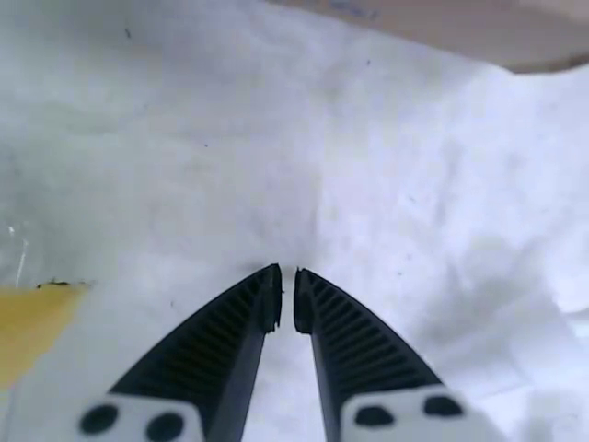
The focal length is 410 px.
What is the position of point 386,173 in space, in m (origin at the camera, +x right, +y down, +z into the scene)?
(0.023, -0.013, 0.116)

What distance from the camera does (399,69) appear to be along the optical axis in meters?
0.107

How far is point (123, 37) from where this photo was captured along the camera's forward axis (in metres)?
0.109

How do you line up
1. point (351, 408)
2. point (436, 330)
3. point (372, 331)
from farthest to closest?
point (436, 330), point (372, 331), point (351, 408)

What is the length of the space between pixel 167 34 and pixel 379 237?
0.079 metres

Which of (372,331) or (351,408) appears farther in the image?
(372,331)

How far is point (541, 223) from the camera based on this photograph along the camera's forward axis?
11.7 cm

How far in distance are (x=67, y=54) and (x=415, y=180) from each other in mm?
100

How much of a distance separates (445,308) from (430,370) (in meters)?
0.042

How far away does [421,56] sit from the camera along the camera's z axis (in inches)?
4.17

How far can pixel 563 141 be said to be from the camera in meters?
0.110

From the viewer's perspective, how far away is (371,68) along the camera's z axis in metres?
0.107

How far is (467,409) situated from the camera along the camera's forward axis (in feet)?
0.249

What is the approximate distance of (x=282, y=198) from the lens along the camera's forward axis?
0.392ft

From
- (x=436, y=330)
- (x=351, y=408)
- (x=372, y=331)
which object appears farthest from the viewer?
(x=436, y=330)

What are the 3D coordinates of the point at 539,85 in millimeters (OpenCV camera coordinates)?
(61, -35, 107)

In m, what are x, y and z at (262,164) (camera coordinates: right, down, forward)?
(-0.011, -0.016, 0.117)

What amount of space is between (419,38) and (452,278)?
2.67 inches

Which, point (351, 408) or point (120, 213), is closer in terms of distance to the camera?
point (351, 408)

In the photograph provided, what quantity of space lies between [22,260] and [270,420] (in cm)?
9.6

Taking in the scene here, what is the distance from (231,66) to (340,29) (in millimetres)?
29

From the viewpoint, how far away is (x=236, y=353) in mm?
94
